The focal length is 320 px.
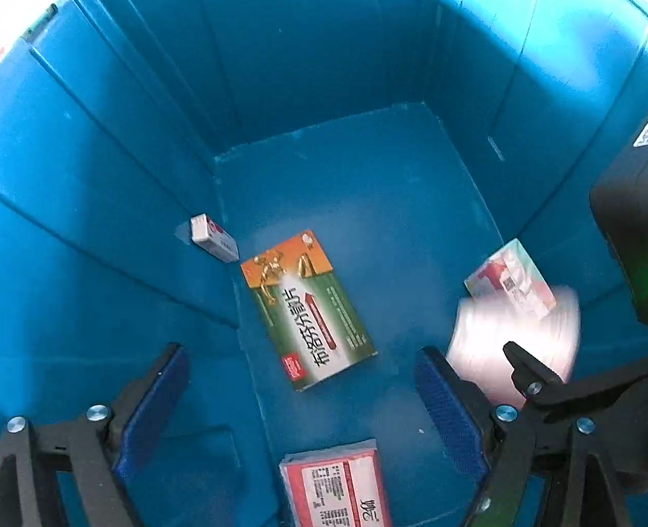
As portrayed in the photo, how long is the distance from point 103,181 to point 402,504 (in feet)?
1.278

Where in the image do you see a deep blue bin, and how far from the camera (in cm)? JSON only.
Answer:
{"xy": [309, 42], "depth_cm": 28.5}

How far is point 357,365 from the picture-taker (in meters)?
0.307

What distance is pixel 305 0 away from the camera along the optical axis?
0.778 ft

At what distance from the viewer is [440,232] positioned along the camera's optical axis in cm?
34.6

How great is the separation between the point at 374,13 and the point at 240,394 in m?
0.423

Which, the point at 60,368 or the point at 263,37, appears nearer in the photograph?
the point at 60,368

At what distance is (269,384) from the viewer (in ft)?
1.014

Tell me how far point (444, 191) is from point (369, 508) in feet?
1.152

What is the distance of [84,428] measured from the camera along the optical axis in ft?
0.186

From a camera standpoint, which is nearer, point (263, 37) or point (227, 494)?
point (227, 494)

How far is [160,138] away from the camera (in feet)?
0.834

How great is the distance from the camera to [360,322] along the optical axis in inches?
12.07

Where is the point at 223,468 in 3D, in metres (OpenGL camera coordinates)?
(-0.074, -0.159, -0.197)

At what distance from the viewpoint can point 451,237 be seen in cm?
34.3

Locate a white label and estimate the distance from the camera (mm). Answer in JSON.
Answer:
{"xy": [336, 506], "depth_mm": 212}

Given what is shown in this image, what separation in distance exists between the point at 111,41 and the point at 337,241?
0.319 metres

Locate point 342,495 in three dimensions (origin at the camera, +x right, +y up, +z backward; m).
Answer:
(0.020, -0.197, -0.216)

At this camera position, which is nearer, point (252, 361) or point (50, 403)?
point (50, 403)
